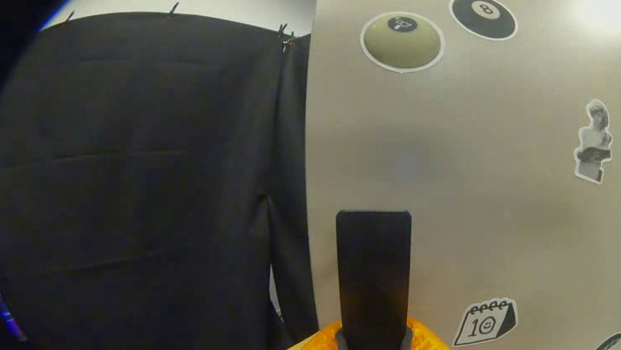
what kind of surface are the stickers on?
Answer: a smooth, pale grey-beige panel
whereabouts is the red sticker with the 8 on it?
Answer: the 8 sticker is black, near the top right
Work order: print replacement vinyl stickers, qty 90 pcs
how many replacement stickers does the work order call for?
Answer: 90 pcs
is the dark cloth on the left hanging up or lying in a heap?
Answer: It's hanging up, held by clips along the top.
Is the point seen at <372, 277> less than 3 in out from the lens? True or false?
Answer: False.
Give the depth of the surface at <421, 306> relative to the camera.
Answer: 4.9 in.
Report the depth value at the surface at <414, 74>.
Answer: 5.3 in.
Give the 3D distance separating the point seen at <372, 277> and the surface at <507, 346>.
Answer: 5.0 in.
